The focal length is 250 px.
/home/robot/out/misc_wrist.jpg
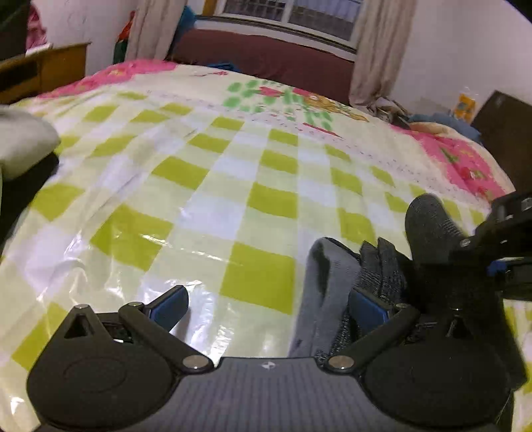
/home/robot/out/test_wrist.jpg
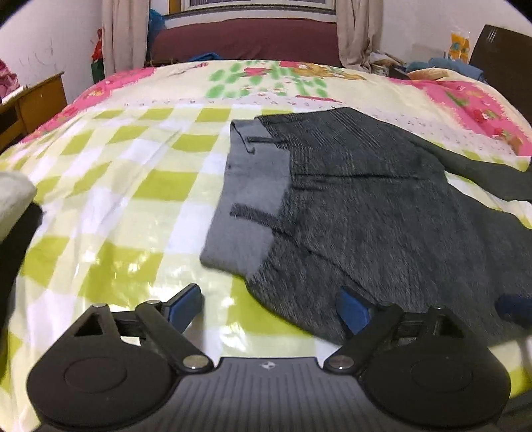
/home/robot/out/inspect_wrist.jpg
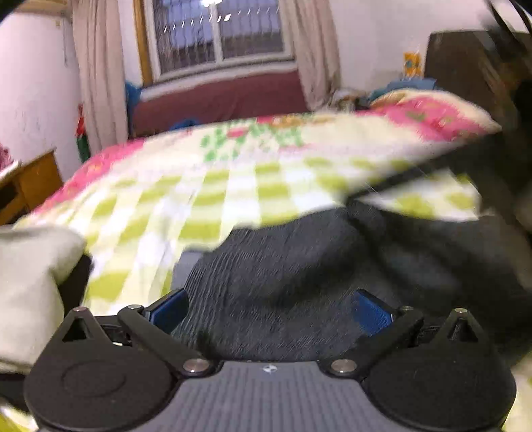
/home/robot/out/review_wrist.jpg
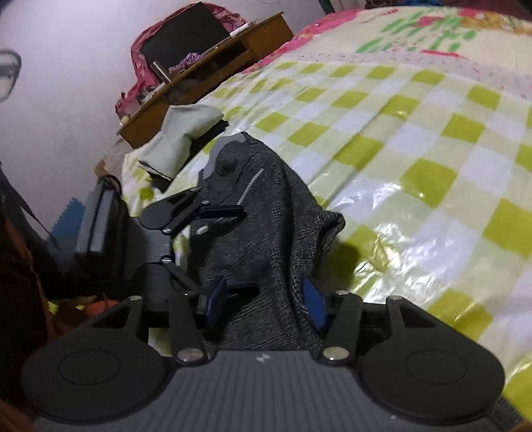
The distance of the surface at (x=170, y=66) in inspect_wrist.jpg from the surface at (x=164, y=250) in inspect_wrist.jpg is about 254 centimetres.
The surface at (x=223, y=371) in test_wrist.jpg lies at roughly 6 centimetres from the camera.
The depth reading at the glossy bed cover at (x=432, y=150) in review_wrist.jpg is 24 centimetres.
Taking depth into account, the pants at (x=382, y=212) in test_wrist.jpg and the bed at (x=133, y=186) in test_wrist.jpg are 25 centimetres apart.
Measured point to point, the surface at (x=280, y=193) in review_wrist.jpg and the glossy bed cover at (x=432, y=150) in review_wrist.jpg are 20 centimetres apart.
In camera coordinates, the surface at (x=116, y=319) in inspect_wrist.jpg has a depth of 8 centimetres.
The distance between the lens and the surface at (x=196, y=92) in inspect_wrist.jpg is 199 centimetres.
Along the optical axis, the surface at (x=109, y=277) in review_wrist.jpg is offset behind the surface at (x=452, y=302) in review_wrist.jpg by 6 centimetres.
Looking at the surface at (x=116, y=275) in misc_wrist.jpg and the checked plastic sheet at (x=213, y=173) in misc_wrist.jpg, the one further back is the checked plastic sheet at (x=213, y=173) in misc_wrist.jpg.
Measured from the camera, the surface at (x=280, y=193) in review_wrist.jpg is 27 centimetres away.
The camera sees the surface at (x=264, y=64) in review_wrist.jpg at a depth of 92 centimetres.
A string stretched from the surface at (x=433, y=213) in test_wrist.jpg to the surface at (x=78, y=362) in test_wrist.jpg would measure 28 centimetres.
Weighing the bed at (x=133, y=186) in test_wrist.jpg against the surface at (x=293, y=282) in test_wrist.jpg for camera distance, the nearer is the surface at (x=293, y=282) in test_wrist.jpg.
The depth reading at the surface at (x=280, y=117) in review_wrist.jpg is 46 centimetres.
